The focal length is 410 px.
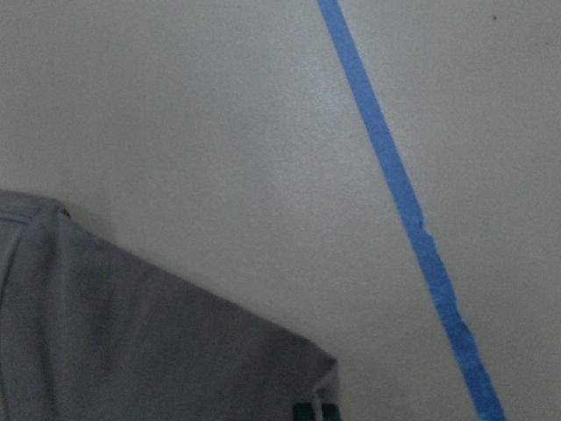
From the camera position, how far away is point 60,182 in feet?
0.711

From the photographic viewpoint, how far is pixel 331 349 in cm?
17.7

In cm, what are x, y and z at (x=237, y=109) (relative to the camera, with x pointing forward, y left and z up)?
(21.5, 2.3, 5.3)

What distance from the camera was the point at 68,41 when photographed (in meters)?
0.242

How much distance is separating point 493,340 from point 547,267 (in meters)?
0.040

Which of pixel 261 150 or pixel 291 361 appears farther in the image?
pixel 261 150

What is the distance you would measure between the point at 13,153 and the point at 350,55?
0.632 ft

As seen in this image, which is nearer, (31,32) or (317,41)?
(317,41)

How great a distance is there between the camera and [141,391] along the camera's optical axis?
0.598 feet

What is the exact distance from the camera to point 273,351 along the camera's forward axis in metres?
0.179

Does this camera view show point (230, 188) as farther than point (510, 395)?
Yes

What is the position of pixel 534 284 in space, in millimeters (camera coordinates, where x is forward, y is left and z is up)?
(173, -108, -32)

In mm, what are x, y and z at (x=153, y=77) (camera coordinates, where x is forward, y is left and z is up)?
(227, 72, 74)

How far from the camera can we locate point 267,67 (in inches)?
8.64

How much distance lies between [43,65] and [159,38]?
0.072m

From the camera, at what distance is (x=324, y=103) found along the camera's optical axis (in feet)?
0.686

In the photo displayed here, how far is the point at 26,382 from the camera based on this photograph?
0.189m

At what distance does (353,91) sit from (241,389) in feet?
0.502

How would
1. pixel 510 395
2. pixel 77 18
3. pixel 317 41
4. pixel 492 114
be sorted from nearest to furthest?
1. pixel 510 395
2. pixel 492 114
3. pixel 317 41
4. pixel 77 18

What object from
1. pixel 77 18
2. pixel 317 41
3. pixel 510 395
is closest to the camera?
pixel 510 395

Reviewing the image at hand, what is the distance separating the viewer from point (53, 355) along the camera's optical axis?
0.191m

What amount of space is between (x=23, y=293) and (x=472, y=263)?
21.5 cm

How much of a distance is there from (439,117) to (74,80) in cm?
20.2
